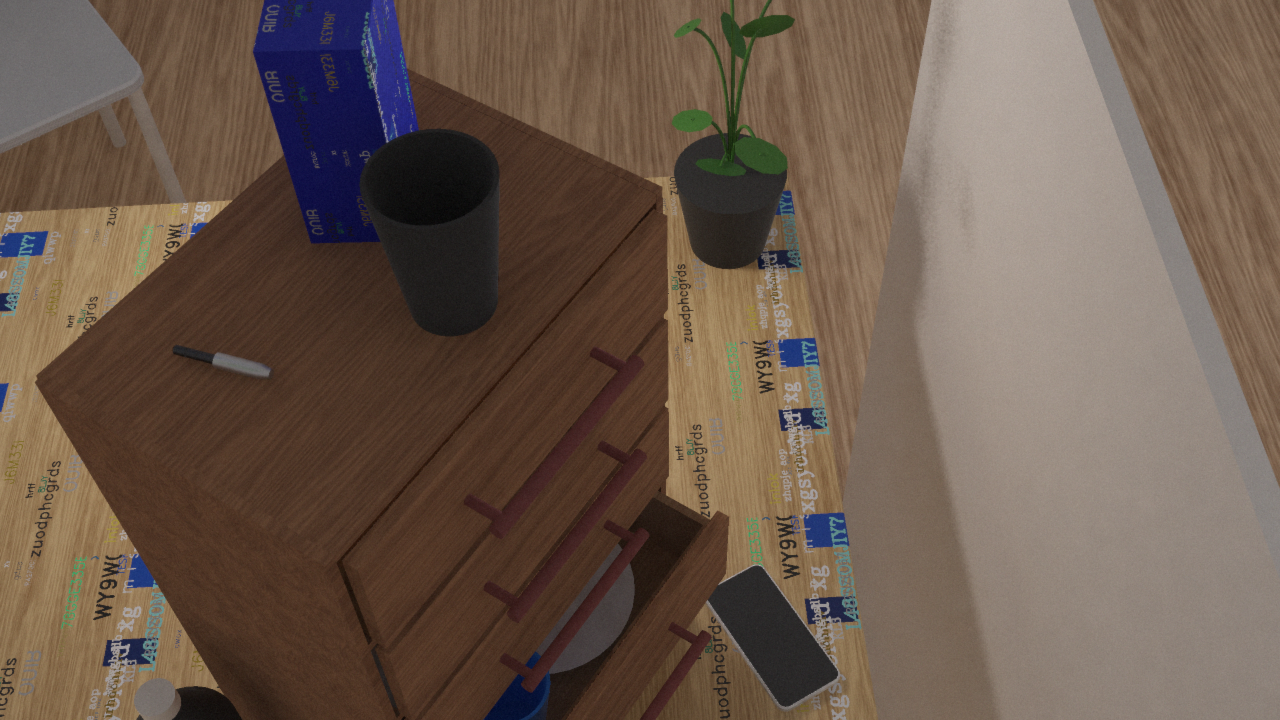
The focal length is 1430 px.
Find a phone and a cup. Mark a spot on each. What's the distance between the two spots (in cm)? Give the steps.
Phone: at (772, 638), depth ≈ 140.4 cm
Cup: at (448, 253), depth ≈ 83.3 cm
Offset across the image ≈ 41.3 cm
Depth offset = 140.4 − 83.3 = 57.1 cm
Total distance = √(offset across the image² + depth offset²) = √(41.3² + 57.1²) = 70.5 cm
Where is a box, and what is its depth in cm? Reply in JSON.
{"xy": [333, 102], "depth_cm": 85.8}
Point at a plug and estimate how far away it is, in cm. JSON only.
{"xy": [227, 362], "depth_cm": 88.7}
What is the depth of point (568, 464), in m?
1.03
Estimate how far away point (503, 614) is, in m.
1.06
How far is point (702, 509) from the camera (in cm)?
150.4
